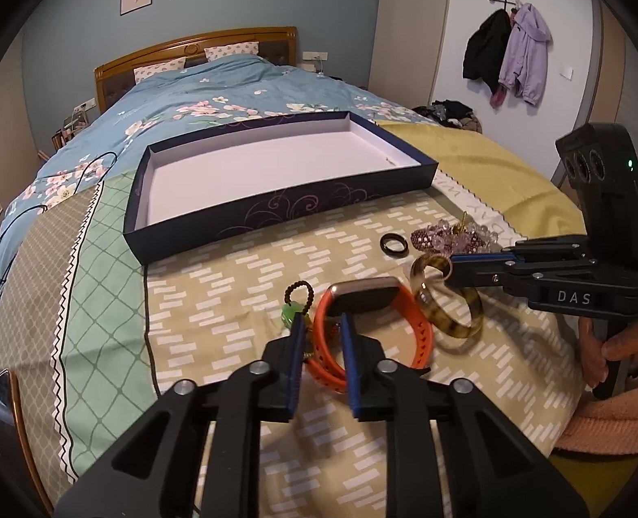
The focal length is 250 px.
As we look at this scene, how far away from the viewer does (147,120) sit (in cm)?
57.1

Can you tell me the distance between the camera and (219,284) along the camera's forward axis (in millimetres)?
153

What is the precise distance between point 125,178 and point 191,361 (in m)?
0.27

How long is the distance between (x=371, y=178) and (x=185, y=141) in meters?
0.24

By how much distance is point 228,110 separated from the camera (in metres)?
0.59

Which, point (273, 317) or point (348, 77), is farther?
point (348, 77)

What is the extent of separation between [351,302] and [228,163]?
21.8 cm

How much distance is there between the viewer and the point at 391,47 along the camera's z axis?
168.2 cm

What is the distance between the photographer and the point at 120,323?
121mm

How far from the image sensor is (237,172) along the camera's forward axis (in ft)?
0.81

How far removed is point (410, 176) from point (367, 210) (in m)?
0.06

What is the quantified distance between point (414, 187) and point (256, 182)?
0.16 meters

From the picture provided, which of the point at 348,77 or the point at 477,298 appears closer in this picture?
the point at 477,298

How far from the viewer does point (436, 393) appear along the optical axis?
0.224 feet

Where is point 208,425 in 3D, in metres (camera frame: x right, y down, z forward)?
(-0.037, 0.056, 0.065)

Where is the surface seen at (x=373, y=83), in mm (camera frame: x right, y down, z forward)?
(572, -1863, 2146)

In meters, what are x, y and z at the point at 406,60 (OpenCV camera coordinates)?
(0.778, -1.781, 1.621)

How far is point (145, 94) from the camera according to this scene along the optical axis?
1038 mm

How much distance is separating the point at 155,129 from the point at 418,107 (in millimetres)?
1754

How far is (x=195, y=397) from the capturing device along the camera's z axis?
6.4 centimetres

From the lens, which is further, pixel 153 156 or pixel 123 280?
pixel 153 156

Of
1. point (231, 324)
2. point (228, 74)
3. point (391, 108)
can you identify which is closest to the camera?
point (231, 324)

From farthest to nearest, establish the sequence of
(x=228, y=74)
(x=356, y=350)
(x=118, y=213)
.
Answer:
(x=228, y=74), (x=118, y=213), (x=356, y=350)
